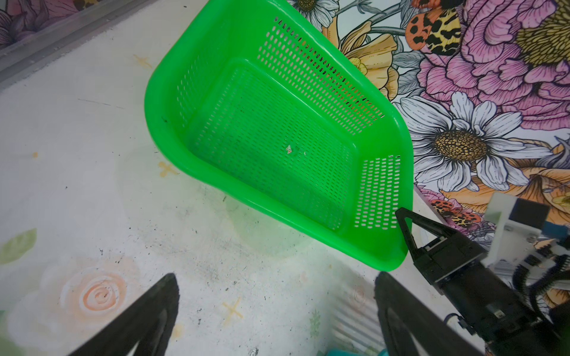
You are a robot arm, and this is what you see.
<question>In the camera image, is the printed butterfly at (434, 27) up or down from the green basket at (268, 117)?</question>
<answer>up</answer>
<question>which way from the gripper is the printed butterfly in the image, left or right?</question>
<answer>right</answer>
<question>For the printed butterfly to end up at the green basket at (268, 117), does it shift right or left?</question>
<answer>left</answer>
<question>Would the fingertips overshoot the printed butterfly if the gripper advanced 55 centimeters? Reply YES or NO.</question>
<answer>YES</answer>
